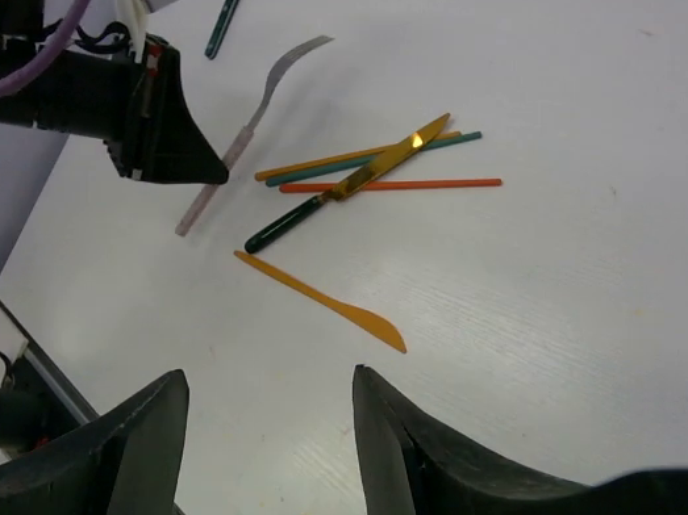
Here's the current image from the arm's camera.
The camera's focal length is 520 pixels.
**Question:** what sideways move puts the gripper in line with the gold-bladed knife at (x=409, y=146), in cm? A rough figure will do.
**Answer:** right 10 centimeters

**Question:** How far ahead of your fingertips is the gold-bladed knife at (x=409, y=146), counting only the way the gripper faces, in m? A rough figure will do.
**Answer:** 0.26 meters

